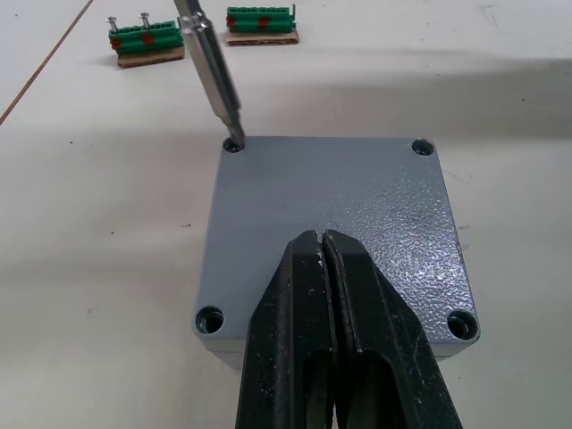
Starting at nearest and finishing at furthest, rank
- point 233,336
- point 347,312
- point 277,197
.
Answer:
point 347,312, point 233,336, point 277,197

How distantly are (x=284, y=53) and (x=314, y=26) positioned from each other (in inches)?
1.61

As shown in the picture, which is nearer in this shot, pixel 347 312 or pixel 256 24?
pixel 347 312

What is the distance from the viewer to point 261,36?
0.26m

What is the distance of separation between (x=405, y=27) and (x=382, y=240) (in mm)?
234

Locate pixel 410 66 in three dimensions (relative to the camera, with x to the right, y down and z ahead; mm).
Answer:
(87, -103, 244)

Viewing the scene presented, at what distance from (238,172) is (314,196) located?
0.03 metres

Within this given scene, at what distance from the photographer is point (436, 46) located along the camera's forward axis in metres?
0.26

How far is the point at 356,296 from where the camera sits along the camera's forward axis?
68 mm

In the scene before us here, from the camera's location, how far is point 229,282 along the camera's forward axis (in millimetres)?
98

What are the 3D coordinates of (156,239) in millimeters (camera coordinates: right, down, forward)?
(-64, 13, 173)

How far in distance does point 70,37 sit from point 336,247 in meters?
0.29

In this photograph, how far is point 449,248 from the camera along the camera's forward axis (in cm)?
10.3

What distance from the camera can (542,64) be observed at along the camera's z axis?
0.802 feet

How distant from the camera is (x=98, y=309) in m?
0.16

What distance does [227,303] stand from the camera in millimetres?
95

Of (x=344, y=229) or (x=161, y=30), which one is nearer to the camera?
(x=344, y=229)

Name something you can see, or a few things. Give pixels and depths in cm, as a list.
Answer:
- lid (335,228): 10.7 cm
